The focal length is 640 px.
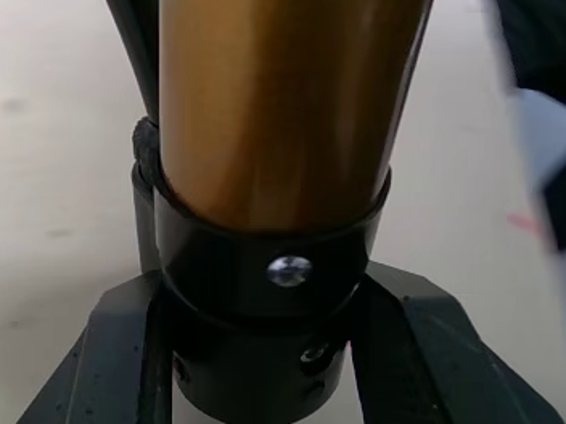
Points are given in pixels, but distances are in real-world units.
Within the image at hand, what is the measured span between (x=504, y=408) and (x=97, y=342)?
4.4cm

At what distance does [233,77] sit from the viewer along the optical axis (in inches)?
2.40

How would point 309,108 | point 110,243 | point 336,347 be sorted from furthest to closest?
1. point 110,243
2. point 336,347
3. point 309,108

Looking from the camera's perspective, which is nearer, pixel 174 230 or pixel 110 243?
pixel 174 230

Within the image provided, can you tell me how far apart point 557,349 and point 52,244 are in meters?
0.095

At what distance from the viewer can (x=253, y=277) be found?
7.4 cm

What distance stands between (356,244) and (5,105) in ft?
0.318

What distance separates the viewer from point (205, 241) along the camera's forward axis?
7.3 centimetres

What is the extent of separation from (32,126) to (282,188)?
0.087 metres

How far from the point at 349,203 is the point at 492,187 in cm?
9.0

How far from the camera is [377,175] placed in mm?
73

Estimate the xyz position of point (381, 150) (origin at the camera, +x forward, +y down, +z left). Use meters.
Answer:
(0.071, -0.007, -0.011)

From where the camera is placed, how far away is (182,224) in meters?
0.073

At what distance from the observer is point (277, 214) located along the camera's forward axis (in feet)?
0.228

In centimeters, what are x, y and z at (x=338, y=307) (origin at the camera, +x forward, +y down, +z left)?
(8.4, 1.3, -0.7)

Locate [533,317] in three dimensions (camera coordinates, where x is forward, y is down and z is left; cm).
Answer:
(12.6, 2.0, -4.8)

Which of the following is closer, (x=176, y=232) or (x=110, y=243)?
(x=176, y=232)

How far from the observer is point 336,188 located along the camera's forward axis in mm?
70

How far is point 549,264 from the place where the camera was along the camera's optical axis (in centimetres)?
13.9

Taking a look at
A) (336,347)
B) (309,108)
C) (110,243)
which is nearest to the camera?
(309,108)

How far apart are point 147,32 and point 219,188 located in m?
0.025

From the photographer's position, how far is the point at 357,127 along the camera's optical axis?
0.066 metres
